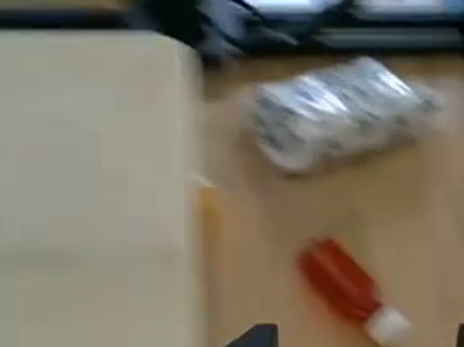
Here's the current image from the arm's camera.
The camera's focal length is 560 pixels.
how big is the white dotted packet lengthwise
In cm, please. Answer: ~18.5 centimetres
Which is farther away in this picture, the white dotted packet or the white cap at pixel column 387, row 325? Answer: the white dotted packet
